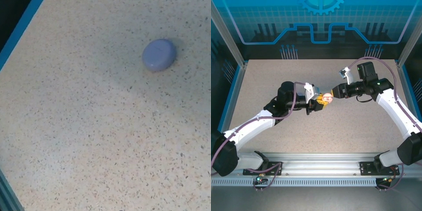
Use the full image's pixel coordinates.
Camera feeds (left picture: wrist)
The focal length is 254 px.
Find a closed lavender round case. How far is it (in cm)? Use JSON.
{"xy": [158, 54], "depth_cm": 37.0}
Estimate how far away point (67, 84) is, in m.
0.51
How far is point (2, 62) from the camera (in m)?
0.71
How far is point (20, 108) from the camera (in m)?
0.58
